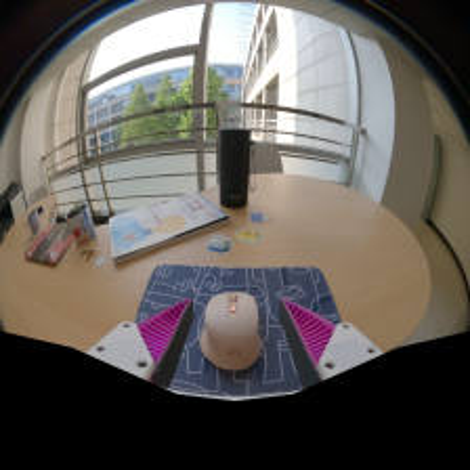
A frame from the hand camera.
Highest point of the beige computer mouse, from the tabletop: 5.1 centimeters
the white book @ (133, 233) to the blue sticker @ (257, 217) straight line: 30.8 centimeters
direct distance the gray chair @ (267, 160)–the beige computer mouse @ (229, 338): 119.5 centimeters
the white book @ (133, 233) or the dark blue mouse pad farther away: the white book
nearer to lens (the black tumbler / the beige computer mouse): the beige computer mouse
